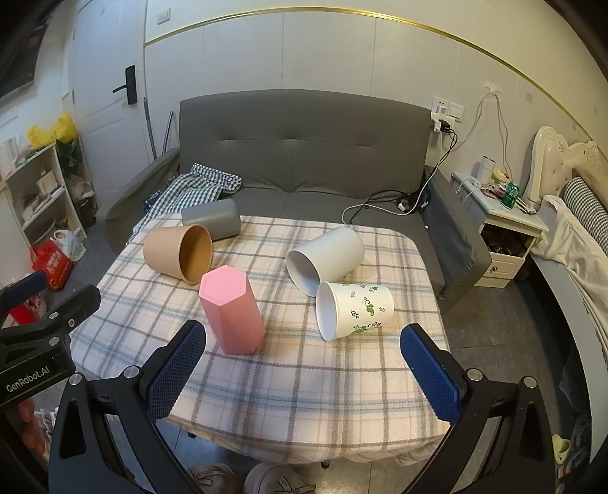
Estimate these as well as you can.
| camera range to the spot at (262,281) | 35.1 centimeters |
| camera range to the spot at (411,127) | 79.4 centimeters |
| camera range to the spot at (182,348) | 8.0 centimeters |
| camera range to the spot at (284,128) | 87.4 centimeters |
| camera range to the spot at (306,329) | 29.2 centimeters |
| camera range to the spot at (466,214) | 67.9 centimeters |
